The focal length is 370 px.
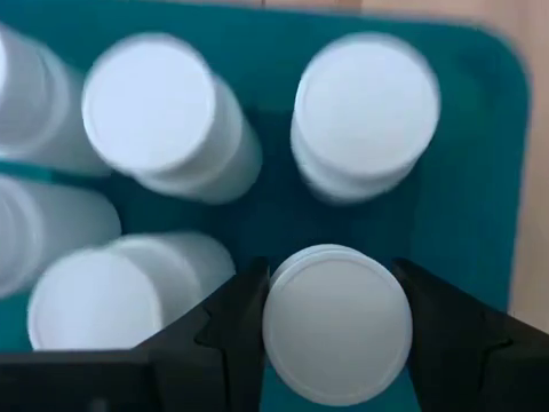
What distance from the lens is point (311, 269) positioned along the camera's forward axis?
8.5 centimetres

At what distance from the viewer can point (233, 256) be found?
7.43 inches

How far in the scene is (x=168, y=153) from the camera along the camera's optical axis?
10.1 cm

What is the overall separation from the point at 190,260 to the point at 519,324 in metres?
0.095

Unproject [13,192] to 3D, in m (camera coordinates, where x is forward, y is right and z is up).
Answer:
(0.118, -0.080, 0.004)

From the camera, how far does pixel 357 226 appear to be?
0.181 meters

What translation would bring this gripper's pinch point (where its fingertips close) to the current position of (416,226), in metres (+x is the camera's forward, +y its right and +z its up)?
(0.064, 0.051, 0.011)

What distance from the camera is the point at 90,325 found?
10.0cm

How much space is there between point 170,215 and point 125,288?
0.308 feet

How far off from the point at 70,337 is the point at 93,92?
66 mm

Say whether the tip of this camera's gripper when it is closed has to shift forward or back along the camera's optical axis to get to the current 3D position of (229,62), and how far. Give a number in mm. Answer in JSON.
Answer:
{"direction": "forward", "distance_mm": 41}

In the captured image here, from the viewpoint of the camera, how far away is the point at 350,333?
82 mm

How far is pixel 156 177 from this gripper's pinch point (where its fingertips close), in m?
0.058

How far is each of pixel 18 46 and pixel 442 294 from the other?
130mm

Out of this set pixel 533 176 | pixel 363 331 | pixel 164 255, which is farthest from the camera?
pixel 533 176

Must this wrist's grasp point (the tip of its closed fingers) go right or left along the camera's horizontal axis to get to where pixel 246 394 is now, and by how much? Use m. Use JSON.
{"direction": "left", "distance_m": 0.023}

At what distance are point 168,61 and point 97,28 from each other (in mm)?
63

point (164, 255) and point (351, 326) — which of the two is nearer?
point (351, 326)

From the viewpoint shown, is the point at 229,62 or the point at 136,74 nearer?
the point at 136,74

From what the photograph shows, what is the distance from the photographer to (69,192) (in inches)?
5.94

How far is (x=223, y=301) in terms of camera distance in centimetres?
7.6

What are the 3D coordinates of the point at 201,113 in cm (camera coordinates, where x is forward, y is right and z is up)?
(10.1, -1.9, 2.5)

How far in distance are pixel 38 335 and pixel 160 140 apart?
0.200 feet

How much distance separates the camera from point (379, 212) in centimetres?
18.0

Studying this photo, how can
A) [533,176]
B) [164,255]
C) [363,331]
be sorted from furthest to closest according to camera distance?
1. [533,176]
2. [164,255]
3. [363,331]

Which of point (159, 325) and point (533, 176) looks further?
point (533, 176)

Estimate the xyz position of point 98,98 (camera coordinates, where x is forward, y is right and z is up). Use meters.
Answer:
(0.104, -0.048, 0.029)
